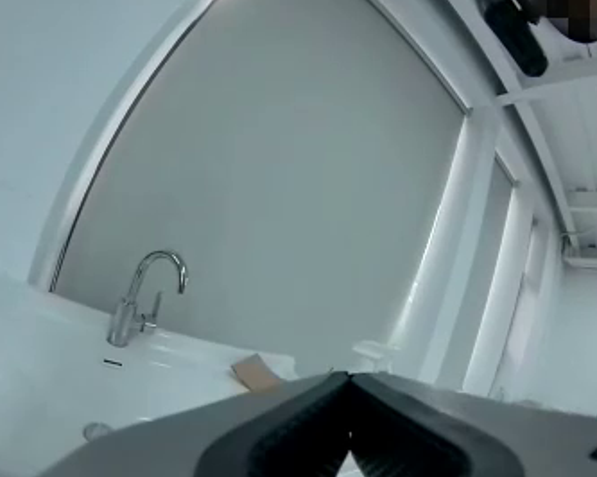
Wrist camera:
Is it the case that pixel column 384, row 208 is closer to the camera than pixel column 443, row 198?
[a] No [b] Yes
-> [b] Yes
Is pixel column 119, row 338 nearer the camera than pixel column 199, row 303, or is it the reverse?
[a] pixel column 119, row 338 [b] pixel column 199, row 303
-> [a] pixel column 119, row 338
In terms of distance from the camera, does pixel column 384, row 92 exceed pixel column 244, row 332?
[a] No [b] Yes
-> [b] Yes
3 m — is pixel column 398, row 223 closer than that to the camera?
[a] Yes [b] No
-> [a] Yes
